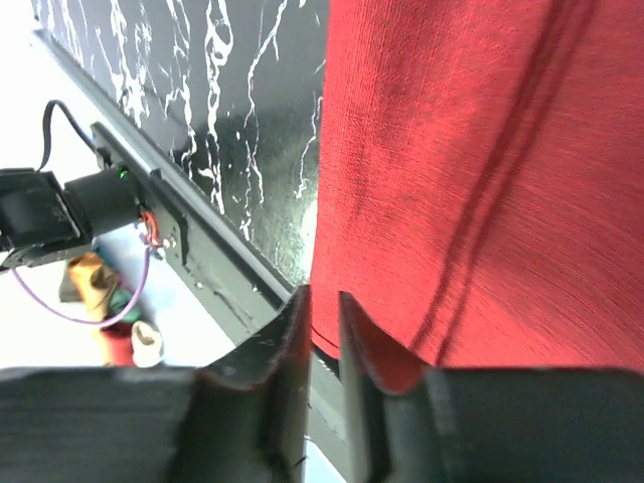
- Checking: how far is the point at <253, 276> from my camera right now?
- The point at <253, 276> is at a depth of 33.0 cm.
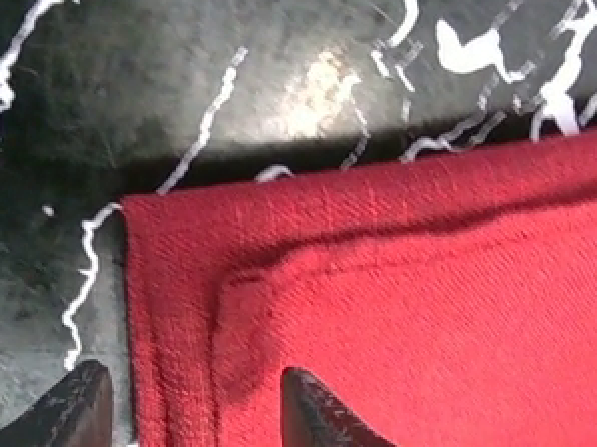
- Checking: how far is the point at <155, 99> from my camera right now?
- The point at <155, 99> is at a depth of 13.6 cm.
